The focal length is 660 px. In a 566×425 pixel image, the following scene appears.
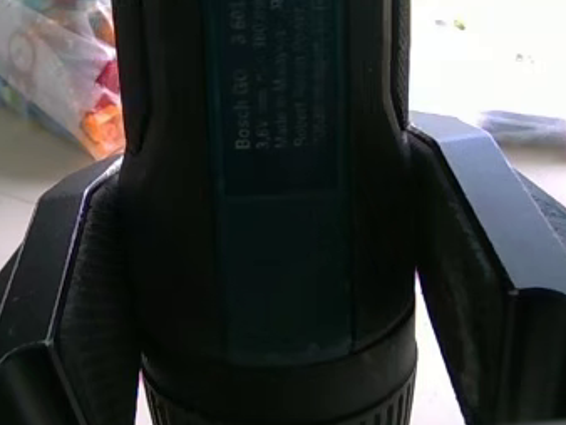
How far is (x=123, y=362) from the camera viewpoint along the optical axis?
0.248 feet

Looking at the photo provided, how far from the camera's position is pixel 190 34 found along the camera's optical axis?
0.064 meters

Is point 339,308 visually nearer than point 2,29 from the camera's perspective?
Yes

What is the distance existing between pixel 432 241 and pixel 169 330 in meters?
0.032

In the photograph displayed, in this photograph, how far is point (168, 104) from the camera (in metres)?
0.068

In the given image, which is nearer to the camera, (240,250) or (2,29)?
(240,250)

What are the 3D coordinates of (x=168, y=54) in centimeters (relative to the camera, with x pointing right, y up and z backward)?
(-1.2, 1.6, -6.6)

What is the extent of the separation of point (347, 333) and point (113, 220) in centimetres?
3.1

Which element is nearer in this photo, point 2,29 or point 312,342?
point 312,342

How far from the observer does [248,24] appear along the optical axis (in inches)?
2.52

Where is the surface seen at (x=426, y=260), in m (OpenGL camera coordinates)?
(0.016, -0.005, -0.080)

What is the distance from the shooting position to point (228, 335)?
0.255 feet

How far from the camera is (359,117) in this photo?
2.77 inches

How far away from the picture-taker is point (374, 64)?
6.9 centimetres

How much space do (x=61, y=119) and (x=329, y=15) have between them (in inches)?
17.47

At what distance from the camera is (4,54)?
469mm

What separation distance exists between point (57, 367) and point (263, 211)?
2.6 cm

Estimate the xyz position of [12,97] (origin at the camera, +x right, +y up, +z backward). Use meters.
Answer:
(-0.212, 0.089, -0.488)

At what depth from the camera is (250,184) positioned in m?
0.071
